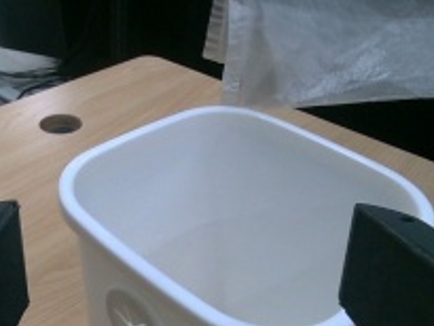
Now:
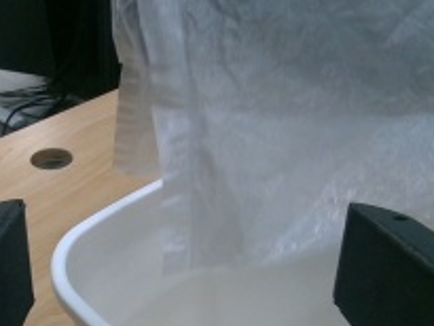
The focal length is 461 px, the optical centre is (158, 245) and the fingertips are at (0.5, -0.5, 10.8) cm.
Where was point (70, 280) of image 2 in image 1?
[79, 200]
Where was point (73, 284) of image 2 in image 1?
[81, 204]
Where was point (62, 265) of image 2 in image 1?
[70, 184]
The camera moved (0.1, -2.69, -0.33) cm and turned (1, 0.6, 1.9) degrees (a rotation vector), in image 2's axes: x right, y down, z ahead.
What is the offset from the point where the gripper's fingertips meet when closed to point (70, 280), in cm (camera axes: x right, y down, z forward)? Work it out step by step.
In image 1: (79, 200)
Lens distortion: small
With the camera's turn undone = (79, 200) rotated by (-1, -0.6, -1.9) degrees = (73, 211)
Disparity in y = 211 - 280 = -69 px
Pixels from centre = 211 - 245 = -34 px
Depth = (focal length · move down - pixels from centre · move ahead) / disparity = (461 · (-2.69) - (-34) · (-0.33)) / (-69) = (-1240.09 - 11.22) / (-69) = -1251.31 / (-69) = 18.1 cm
Right of the camera = (x - centre x) · depth / focal length = (70 - 158) · 18.1 / 461 = -3.5 cm
Down from the camera = (y - centre y) · depth / focal length = (280 - 245) · 18.1 / 461 = 1.4 cm
Offset = (right, down, depth) - fingertips = (-3.5, 1.4, 18.1) - (0.5, -0.5, 10.8) = (-4.0, 1.9, 7.3) cm
Is that point where the fingertips would close? no
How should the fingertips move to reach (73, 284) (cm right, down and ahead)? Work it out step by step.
In image 1: (81, 204)
Lens distortion: small
With the camera's turn undone = (81, 204) rotated by (-1, -0.6, -1.9) degrees = (75, 215)
Disparity in y = 215 - 284 = -69 px
Pixels from centre = 215 - 245 = -30 px
Depth = (focal length · move down - pixels from centre · move ahead) / disparity = (461 · (-2.69) - (-30) · (-0.33)) / (-69) = (-1240.09 - 9.9) / (-69) = -1249.99 / (-69) = 18.1 cm
Right of the camera = (x - centre x) · depth / focal length = (73 - 158) · 18.1 / 461 = -3.3 cm
Down from the camera = (y - centre y) · depth / focal length = (284 - 245) · 18.1 / 461 = 1.5 cm
Offset = (right, down, depth) - fingertips = (-3.3, 1.5, 18.1) - (0.5, -0.5, 10.8) = (-3.8, 2.0, 7.3) cm
Is that point where the fingertips would close? no
